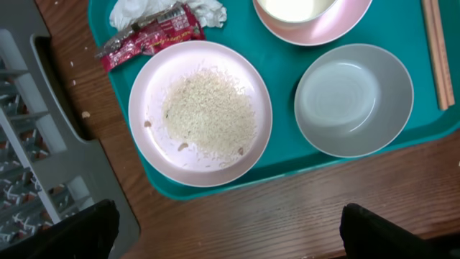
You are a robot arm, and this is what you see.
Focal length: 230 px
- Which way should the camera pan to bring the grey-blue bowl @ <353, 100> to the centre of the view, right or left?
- right
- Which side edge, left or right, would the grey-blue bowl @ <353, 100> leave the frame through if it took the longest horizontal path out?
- left
